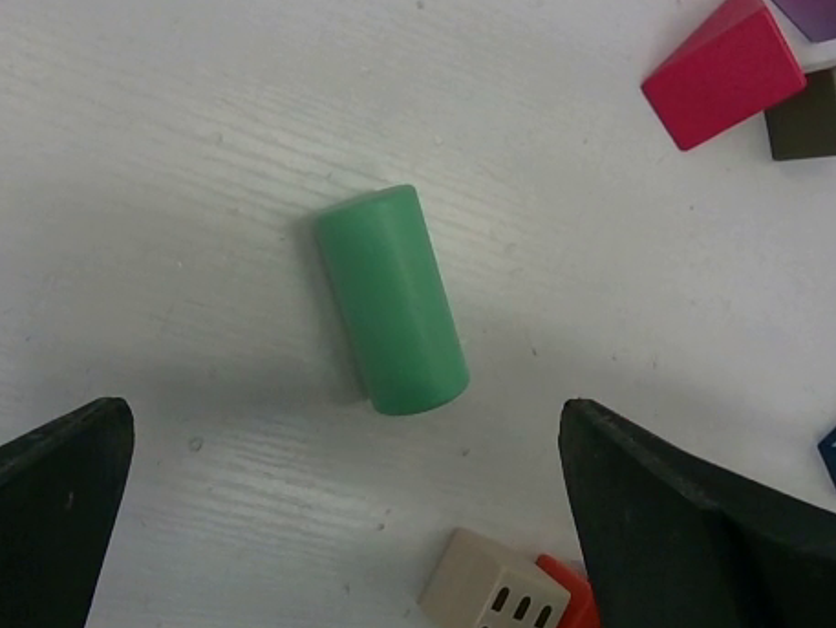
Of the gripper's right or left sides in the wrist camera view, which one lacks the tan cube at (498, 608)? Left.
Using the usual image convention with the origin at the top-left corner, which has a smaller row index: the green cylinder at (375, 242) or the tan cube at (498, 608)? The green cylinder.
